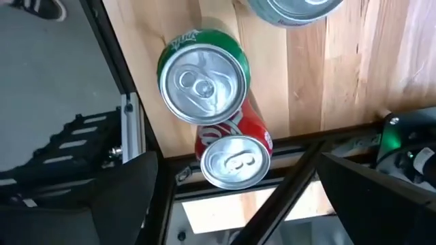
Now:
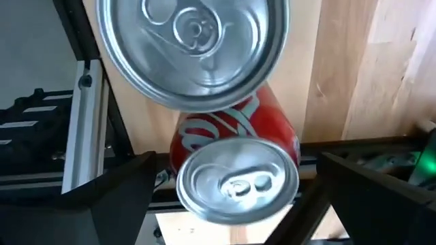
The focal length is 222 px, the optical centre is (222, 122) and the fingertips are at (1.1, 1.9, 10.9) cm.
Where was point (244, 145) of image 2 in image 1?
[236, 140]
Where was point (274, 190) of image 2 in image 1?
[257, 164]
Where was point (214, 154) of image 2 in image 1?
[220, 146]
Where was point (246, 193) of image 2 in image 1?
[241, 167]
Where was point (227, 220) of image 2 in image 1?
[233, 186]
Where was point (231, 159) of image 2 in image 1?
[230, 148]
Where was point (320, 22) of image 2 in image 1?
[288, 49]
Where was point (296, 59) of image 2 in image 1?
[275, 76]
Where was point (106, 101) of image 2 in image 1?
[143, 121]
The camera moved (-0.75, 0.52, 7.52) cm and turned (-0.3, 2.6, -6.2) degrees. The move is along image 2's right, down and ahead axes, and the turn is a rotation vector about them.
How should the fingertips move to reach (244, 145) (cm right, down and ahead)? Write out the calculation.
Same point in image 1: (236, 140)
Lens distortion: small
Corrected for the turn = (236, 140) rotated by (0.3, -2.6, 6.2) degrees = (224, 140)
Shift in x = 224 - 244 = -20 px
Pixels from centre = 224 - 222 = 2 px
Depth = (focal length × move right - pixels from centre × move ahead) / shift = (222 × (-0.75) - 2 × 7.52) / (-20) = (-166.5 - 15.04) / (-20) = -181.54 / (-20) = 9.1 cm
Right of the camera = (x - centre x) × depth / focal length = (244 - 222) × 9.1 / 222 = 0.9 cm
Down from the camera = (y - centre y) × depth / focal length = (145 - 122) × 9.1 / 222 = 0.9 cm
Offset = (right, down, depth) - fingertips = (0.9, 0.9, 9.1) - (1.1, 1.9, 10.9) = (-0.2, -1.0, -1.8) cm
Between the fingers? maybe
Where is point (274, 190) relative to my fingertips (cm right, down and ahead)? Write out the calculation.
Same point in image 1: (257, 164)
Lens distortion: small
Corrected for the turn = (257, 164) rotated by (0.3, -2.6, 6.2) degrees = (242, 166)
Shift in x = 242 - 274 = -32 px
Pixels from centre = 242 - 222 = 20 px
Depth = (focal length × move right - pixels from centre × move ahead) / shift = (222 × (-0.75) - 20 × 7.52) / (-32) = (-166.5 - 150.4) / (-32) = -316.9 / (-32) = 9.9 cm
Right of the camera = (x - centre x) × depth / focal length = (274 - 222) × 9.9 / 222 = 2.3 cm
Down from the camera = (y - centre y) × depth / focal length = (190 - 122) × 9.9 / 222 = 3.0 cm
Offset = (right, down, depth) - fingertips = (2.3, 3.0, 9.9) - (1.1, 1.9, 10.9) = (1.2, 1.1, -1.0) cm
Between the fingers? yes
